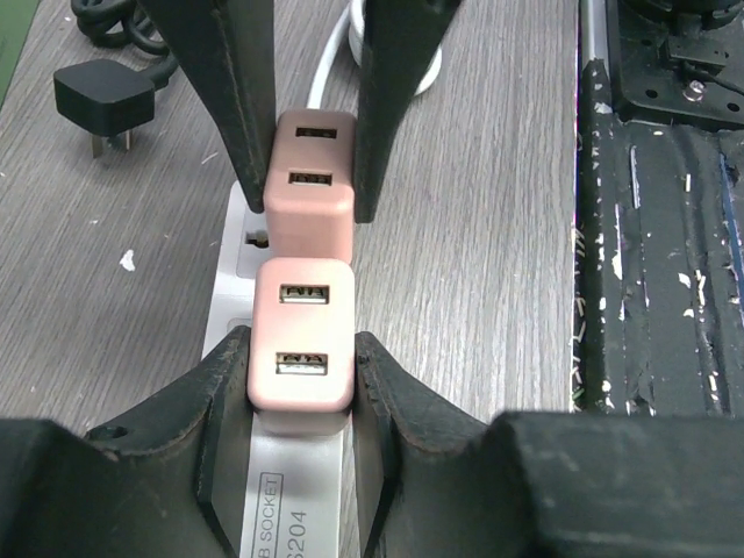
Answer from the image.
Q: If the camera were level and pointing due north, would the loose black plug be toward the west or east?
A: West.
Q: Is the gripper's right side, from the camera's view, the side facing the loose black plug?
A: No.
